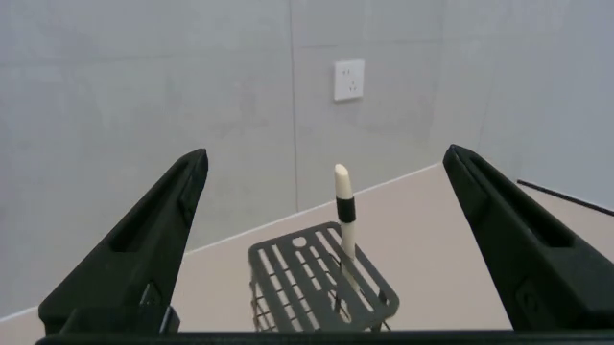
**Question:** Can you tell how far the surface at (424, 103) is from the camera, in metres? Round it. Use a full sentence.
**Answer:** The surface at (424, 103) lies at roughly 0.91 metres from the camera.

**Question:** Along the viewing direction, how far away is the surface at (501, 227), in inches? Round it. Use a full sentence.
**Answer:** In camera coordinates, the surface at (501, 227) has a depth of 3 inches.

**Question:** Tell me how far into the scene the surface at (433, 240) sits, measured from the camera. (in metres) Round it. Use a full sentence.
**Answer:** The camera sees the surface at (433, 240) at a depth of 0.67 metres.

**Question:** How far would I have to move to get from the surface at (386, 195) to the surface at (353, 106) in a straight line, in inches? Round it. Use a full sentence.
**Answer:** The Euclidean distance from the surface at (386, 195) to the surface at (353, 106) measures 10 inches.

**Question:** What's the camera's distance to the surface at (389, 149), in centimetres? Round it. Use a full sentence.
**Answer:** Seen from the camera, the surface at (389, 149) lies at a depth of 90 centimetres.

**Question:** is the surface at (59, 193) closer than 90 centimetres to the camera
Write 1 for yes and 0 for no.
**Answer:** 1

